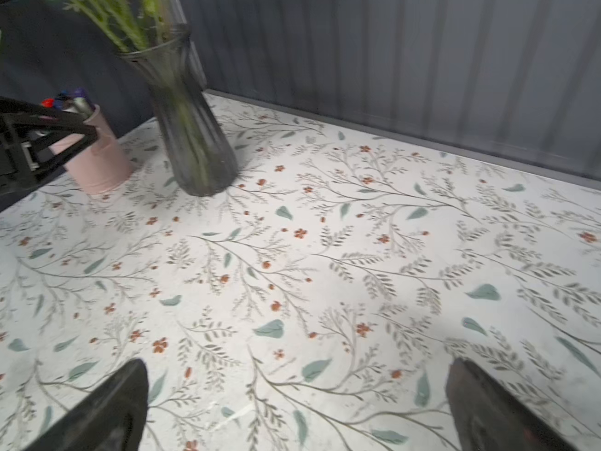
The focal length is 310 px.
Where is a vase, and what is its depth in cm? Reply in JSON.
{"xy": [195, 142], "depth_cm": 43.9}
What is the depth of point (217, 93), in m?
0.766
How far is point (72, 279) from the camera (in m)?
0.416
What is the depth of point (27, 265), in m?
0.446
